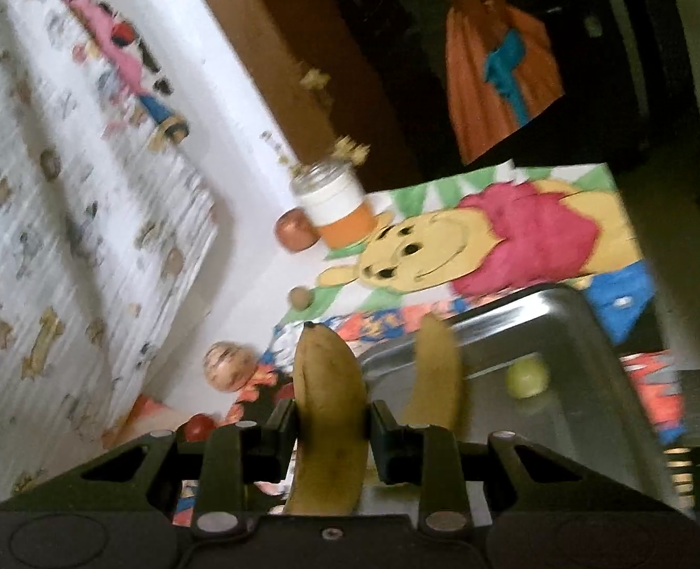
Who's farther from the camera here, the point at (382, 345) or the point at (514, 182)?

point at (514, 182)

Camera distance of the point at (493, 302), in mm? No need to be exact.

293

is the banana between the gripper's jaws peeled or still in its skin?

it's still in its skin.

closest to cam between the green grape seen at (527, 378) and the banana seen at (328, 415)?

banana

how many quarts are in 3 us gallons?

12 quarts

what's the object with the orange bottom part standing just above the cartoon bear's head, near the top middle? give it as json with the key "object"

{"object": "jar"}

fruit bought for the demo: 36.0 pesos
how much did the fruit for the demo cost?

the fruit cost 36.0 pesos.

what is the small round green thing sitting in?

it's sitting in a shiny metal tray.

